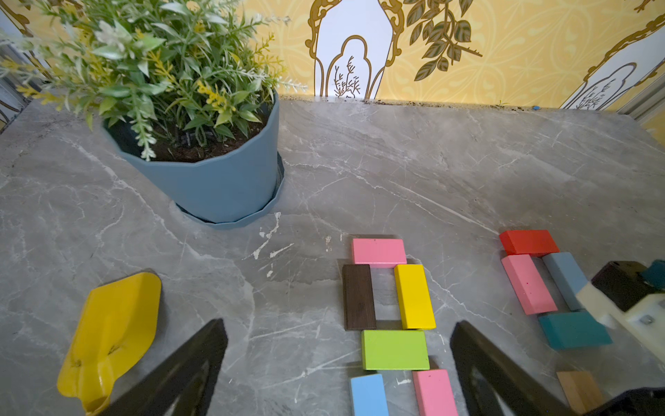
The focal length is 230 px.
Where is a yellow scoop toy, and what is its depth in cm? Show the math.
Pixel: (116, 328)
Edges: (76, 328), (144, 353)
Size in pixels = √((144 − 76)² + (353 − 328)²) = 72 px
Real size ≈ 6.2 cm
Distance from the camera = focal length × real size ÷ size in pixels = 230 × 6.2 ÷ 72 = 19.8 cm
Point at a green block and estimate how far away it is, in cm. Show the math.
Pixel: (393, 350)
Edges: (362, 350), (426, 350)
Size in pixels = 426 − 362 = 64 px
Real size ≈ 6.1 cm
Distance from the camera = focal length × real size ÷ size in pixels = 230 × 6.1 ÷ 64 = 21.9 cm
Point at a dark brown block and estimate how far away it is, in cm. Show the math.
Pixel: (356, 278)
Edges: (344, 297), (372, 296)
Size in pixels = √((372 − 344)² + (297 − 296)²) = 28 px
Real size ≈ 2.9 cm
Distance from the camera = focal length × real size ÷ size in pixels = 230 × 2.9 ÷ 28 = 23.8 cm
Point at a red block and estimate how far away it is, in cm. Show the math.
Pixel: (534, 243)
Edges: (502, 243), (555, 243)
Size in pixels = 555 − 502 = 53 px
Real size ≈ 6.5 cm
Distance from the camera = focal length × real size ÷ size in pixels = 230 × 6.5 ÷ 53 = 28.2 cm
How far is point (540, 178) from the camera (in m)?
0.37
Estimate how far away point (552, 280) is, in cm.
28.3
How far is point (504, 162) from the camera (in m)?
0.39
